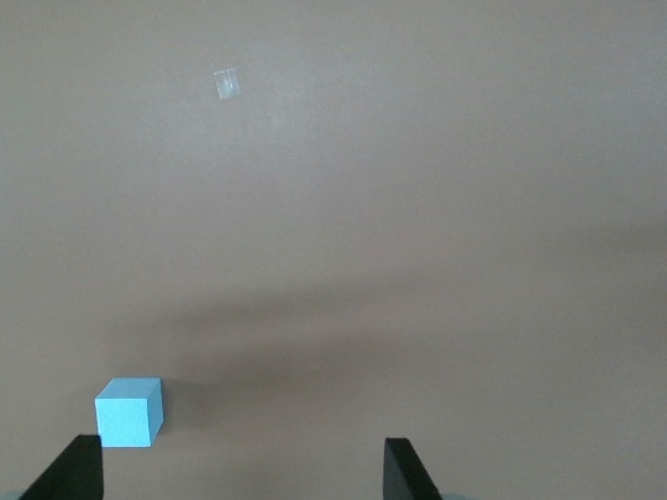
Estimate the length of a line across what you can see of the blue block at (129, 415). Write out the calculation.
Physical span ≈ 8.0 cm
Edge pixels: (129, 378), (129, 446)
Span in pixels = 446 − 378 = 68 px
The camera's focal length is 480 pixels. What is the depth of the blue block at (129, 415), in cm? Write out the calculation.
Distance from the camera = focal length × physical span / span in pixels = 480 × 8.0 / 68 = 56.5 cm
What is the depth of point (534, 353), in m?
0.597
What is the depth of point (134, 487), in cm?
63.4
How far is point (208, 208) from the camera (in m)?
0.559
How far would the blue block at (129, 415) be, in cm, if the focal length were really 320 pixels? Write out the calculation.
Distance from the camera = focal length × physical span / span in pixels = 320 × 8.0 / 68 = 37.6 cm
